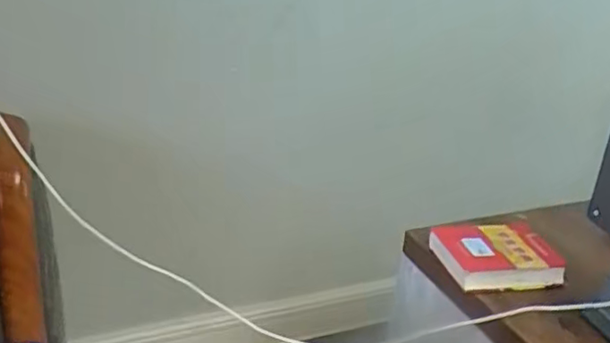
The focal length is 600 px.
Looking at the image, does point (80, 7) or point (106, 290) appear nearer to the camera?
point (80, 7)

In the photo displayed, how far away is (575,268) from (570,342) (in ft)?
0.990

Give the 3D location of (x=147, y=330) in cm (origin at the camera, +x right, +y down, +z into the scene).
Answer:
(-28.9, 29.2, 109.4)

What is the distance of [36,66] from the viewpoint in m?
0.585

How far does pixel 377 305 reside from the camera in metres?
1.285

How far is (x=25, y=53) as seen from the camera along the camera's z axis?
22.91 inches

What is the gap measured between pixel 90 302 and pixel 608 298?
83.0 cm

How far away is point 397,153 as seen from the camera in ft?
2.724

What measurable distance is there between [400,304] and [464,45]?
1.449 ft

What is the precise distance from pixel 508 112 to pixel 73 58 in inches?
24.49

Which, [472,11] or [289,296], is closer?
[472,11]

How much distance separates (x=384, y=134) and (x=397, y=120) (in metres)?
0.025

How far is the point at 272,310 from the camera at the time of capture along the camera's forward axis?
1206mm

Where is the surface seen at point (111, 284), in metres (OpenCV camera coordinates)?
(-0.343, 0.201, 1.061)

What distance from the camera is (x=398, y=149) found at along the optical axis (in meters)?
0.817

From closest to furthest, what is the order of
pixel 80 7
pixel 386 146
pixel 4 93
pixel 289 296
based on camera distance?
pixel 80 7
pixel 4 93
pixel 386 146
pixel 289 296

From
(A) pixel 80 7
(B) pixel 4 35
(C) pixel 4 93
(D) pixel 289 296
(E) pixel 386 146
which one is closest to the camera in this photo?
(A) pixel 80 7

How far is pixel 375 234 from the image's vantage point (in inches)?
41.66

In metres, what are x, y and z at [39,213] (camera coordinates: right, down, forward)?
(-0.332, 0.052, 0.749)

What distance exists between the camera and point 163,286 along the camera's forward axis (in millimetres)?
1068

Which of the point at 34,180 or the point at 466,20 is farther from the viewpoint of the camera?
the point at 34,180

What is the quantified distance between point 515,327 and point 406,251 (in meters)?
0.211

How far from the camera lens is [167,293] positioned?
3.553ft
